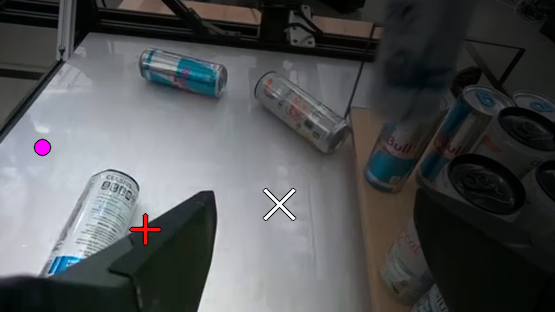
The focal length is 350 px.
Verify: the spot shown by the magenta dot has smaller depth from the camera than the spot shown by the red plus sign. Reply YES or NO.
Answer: NO
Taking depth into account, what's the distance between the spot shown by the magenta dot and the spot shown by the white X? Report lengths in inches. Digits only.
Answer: 13
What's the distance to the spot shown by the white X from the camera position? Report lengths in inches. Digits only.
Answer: 18
